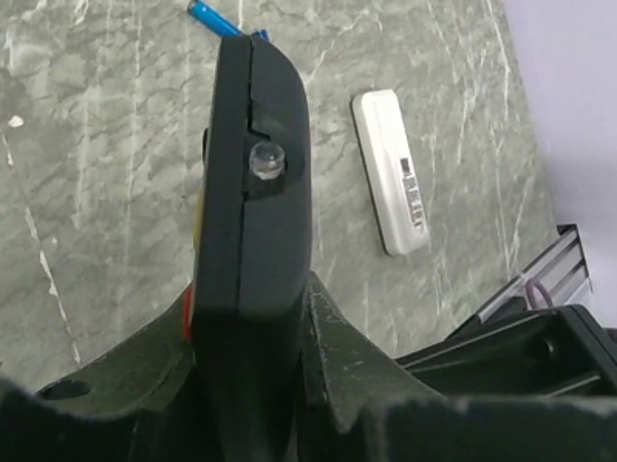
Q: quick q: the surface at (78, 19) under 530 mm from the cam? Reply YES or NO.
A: YES
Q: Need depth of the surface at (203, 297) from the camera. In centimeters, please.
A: The depth is 7.0 cm.
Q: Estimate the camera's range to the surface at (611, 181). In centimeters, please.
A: About 72.2 cm from the camera.
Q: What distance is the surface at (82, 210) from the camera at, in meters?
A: 0.312 m from the camera.
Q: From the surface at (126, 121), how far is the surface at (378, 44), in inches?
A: Best guess: 10.2 in.
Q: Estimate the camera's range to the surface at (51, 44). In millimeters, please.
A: About 306 mm.
